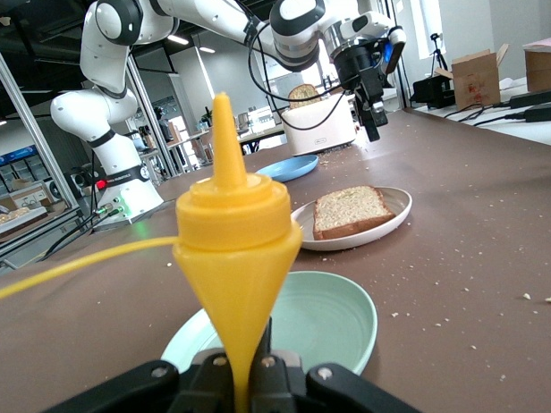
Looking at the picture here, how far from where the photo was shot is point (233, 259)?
0.108m

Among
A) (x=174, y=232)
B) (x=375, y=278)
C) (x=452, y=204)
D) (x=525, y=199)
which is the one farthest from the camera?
(x=174, y=232)

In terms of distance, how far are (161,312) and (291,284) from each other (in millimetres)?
190

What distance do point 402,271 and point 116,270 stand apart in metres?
0.538

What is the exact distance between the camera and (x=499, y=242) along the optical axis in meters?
0.374

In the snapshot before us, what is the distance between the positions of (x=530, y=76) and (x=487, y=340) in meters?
1.142

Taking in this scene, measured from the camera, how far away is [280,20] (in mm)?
612

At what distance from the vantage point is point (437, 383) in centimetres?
23.8

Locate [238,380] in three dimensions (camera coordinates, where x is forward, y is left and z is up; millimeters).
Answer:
(113, 12, -58)

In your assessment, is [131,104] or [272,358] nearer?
[272,358]

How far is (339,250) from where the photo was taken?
46.9 centimetres

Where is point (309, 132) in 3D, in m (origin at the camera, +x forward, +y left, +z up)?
(1.148, -0.111, 0.244)

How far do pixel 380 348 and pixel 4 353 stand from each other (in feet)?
1.686

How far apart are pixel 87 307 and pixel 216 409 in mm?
545

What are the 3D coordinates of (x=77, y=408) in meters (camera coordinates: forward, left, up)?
(0.093, 0.054, -0.055)

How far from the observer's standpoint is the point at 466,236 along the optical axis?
0.406 metres

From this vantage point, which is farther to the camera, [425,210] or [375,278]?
[425,210]

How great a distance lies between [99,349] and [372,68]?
55.9 cm

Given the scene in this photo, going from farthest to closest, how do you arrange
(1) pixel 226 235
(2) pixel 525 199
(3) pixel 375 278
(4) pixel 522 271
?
1. (2) pixel 525 199
2. (3) pixel 375 278
3. (4) pixel 522 271
4. (1) pixel 226 235

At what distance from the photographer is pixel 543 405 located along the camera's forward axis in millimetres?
204

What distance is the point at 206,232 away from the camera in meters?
0.109

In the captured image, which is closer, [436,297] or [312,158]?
[436,297]

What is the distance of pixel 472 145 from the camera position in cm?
74.3
